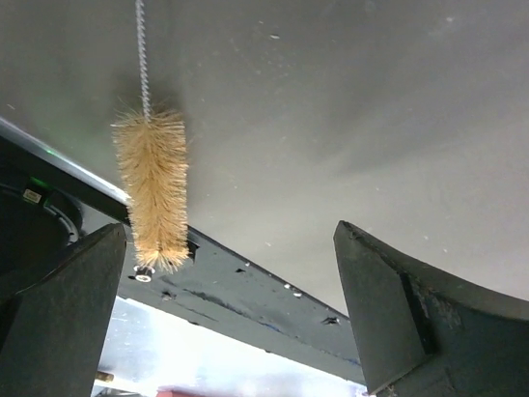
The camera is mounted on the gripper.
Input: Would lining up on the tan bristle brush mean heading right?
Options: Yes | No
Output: No
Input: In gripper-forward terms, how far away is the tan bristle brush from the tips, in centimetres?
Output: 1.5 cm
